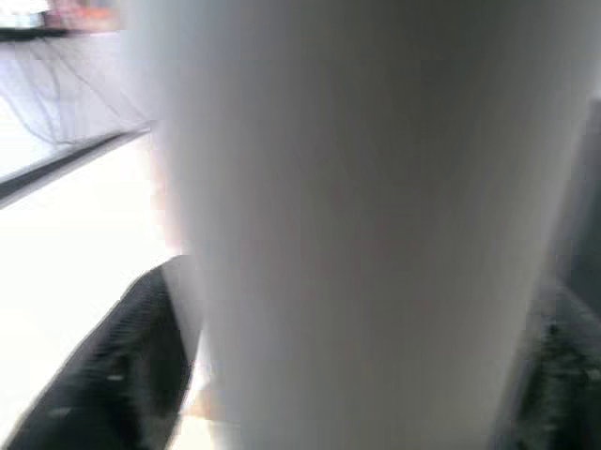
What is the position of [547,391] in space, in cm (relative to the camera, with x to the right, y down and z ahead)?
(4.0, 2.7, 6.1)

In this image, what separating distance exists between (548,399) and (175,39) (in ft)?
0.243

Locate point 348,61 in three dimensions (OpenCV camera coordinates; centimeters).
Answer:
(0.5, -1.6, 3.8)

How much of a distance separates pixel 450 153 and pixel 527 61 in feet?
0.037

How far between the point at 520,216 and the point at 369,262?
1.9 cm

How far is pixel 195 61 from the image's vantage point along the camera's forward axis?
40 mm

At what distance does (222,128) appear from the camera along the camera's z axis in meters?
0.043

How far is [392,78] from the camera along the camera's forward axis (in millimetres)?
38

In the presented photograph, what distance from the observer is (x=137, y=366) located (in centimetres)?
6.3

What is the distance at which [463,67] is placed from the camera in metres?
0.037

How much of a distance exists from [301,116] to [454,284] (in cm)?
2.8

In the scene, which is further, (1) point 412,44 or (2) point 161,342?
(2) point 161,342

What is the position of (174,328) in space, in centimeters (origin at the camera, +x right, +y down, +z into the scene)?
(-2.2, 1.9, 6.8)

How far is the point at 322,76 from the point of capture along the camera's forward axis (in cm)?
3.8

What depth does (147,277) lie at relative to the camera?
74 millimetres

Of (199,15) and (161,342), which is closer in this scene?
(199,15)

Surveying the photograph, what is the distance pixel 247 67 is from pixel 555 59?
31 mm

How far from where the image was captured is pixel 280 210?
4.5 cm

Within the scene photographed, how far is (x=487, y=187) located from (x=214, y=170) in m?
0.032

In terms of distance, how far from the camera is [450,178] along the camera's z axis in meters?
0.042
